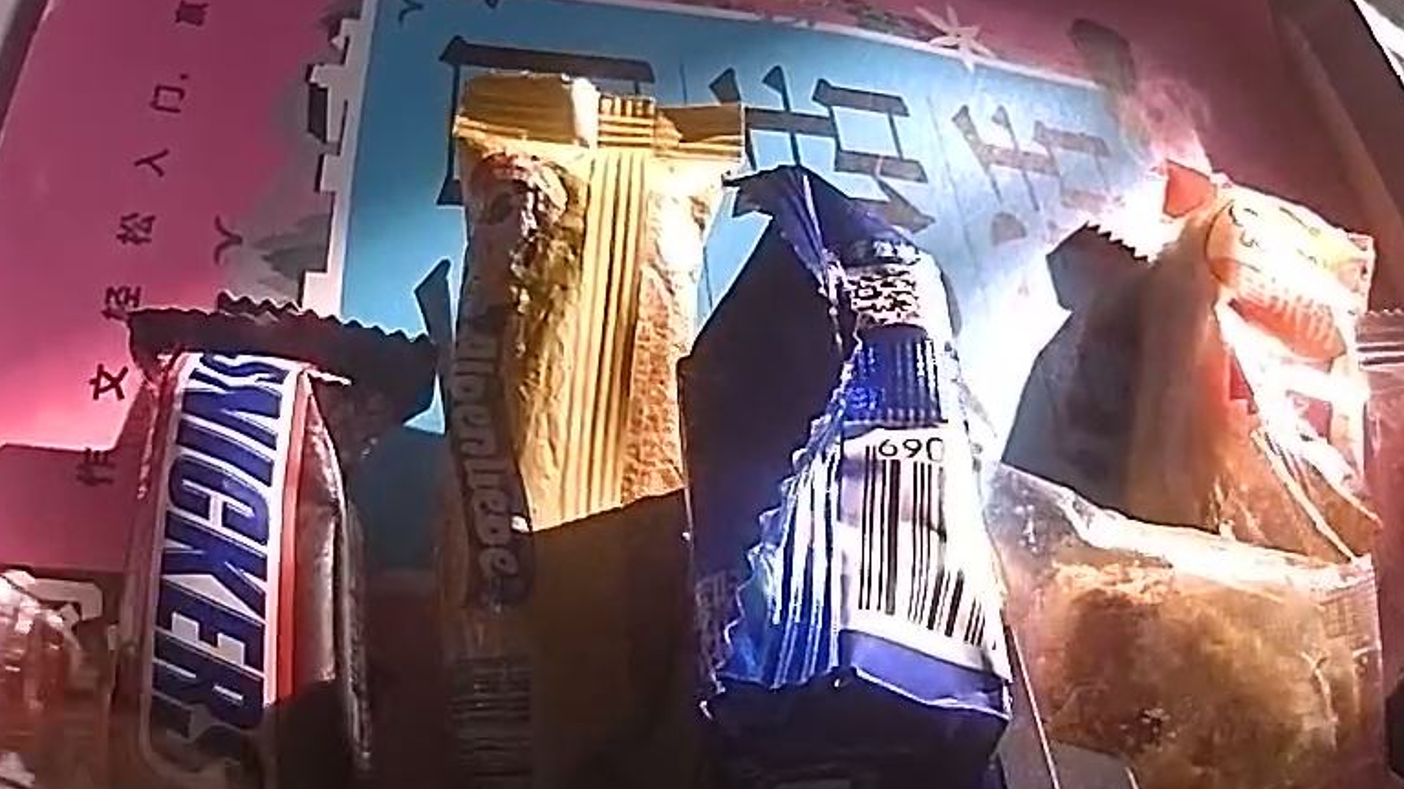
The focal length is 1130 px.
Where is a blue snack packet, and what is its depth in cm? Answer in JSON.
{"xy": [839, 529], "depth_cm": 8.8}
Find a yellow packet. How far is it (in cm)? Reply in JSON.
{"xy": [564, 570], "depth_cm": 10.8}
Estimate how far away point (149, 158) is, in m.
0.14
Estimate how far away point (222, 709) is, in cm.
9.8
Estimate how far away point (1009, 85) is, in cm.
23.6
